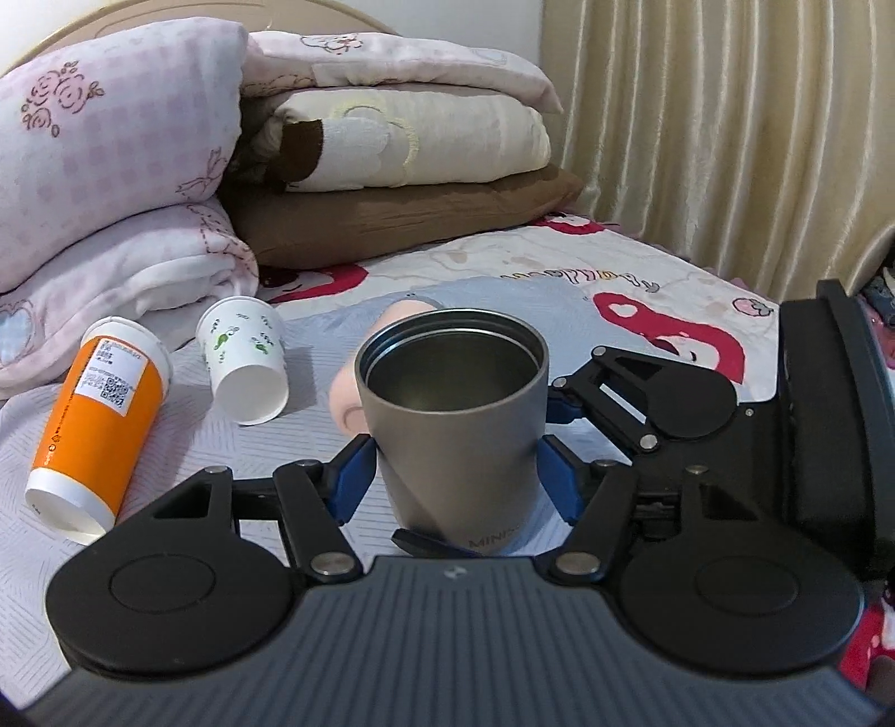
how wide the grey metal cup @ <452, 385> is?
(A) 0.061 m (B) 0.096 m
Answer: (A) 0.061 m
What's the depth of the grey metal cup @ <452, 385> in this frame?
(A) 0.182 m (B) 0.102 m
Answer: (A) 0.182 m
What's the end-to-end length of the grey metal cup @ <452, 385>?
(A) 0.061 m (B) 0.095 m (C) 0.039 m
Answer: (B) 0.095 m
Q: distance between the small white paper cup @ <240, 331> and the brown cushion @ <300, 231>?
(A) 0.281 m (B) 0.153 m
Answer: (A) 0.281 m
